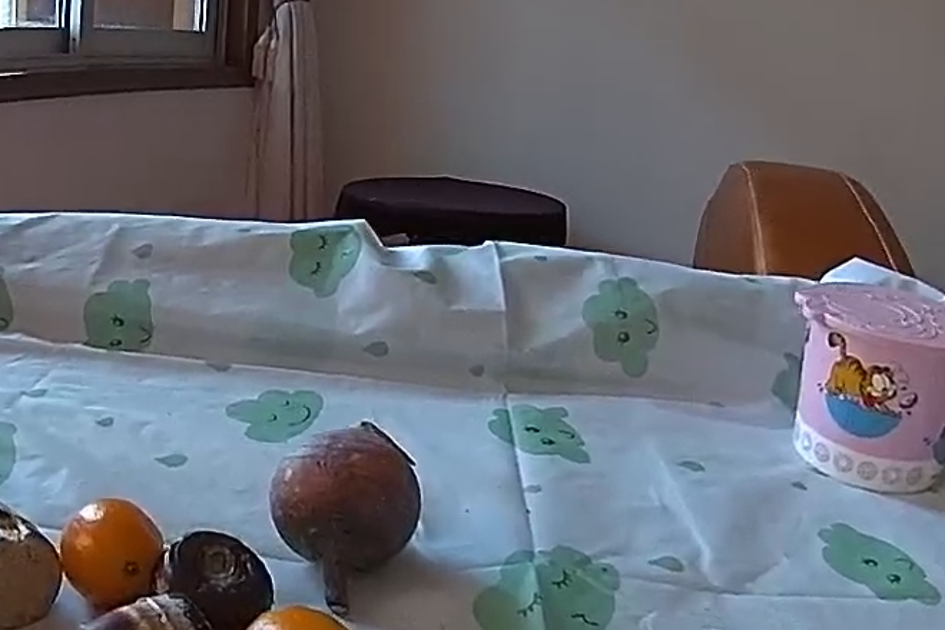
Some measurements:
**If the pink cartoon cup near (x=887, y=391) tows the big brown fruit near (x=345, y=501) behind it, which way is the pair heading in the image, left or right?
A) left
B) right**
B) right

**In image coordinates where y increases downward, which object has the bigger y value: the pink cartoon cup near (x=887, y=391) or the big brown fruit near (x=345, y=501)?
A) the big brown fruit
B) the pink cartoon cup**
A) the big brown fruit

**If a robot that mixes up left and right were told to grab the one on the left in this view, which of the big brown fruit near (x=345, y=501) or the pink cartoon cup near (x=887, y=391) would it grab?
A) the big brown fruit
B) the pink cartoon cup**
B) the pink cartoon cup

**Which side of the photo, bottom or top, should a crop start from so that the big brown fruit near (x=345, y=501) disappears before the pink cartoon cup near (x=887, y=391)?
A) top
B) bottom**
B) bottom

